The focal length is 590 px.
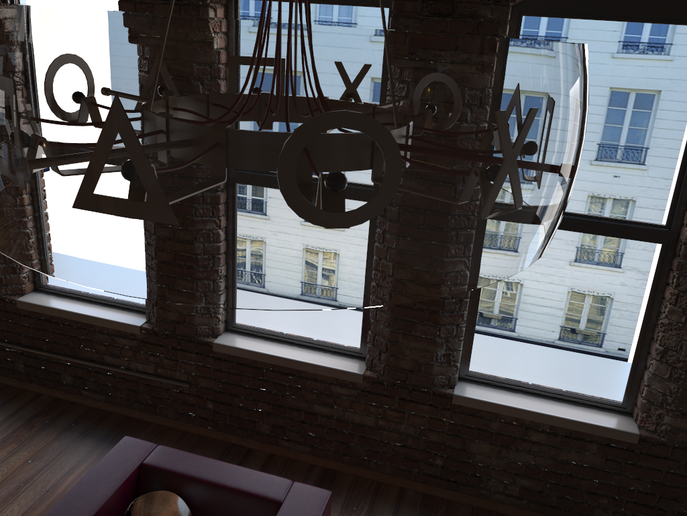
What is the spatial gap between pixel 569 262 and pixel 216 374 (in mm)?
2191

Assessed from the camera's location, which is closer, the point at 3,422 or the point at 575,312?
the point at 575,312

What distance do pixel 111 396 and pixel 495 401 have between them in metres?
2.53

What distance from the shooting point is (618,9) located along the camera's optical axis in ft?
8.74

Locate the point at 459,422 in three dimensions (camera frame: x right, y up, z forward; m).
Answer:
(0.65, -1.08, 3.34)

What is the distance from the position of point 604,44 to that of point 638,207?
2.65 feet

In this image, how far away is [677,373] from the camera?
2.92m

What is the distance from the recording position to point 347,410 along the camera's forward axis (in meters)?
3.52

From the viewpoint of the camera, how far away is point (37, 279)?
4109mm

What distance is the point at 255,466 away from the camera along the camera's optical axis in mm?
3619

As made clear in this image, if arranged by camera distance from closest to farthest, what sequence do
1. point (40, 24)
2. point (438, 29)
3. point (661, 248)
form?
point (40, 24) → point (438, 29) → point (661, 248)

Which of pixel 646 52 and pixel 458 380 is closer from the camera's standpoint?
pixel 646 52

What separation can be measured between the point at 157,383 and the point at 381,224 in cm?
373

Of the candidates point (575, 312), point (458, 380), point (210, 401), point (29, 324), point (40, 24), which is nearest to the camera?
point (40, 24)

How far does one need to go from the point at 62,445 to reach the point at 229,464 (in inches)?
60.2

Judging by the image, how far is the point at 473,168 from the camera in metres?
0.52

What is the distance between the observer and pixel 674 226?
2.86 m

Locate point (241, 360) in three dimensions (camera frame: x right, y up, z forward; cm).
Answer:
(-62, -79, 363)

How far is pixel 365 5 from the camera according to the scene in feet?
9.82

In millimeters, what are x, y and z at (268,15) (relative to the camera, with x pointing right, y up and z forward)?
(-99, 282, 783)

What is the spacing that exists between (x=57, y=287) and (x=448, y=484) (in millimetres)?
2872

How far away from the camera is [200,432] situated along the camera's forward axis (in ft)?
12.7

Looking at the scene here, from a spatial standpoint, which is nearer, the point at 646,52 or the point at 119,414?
the point at 646,52
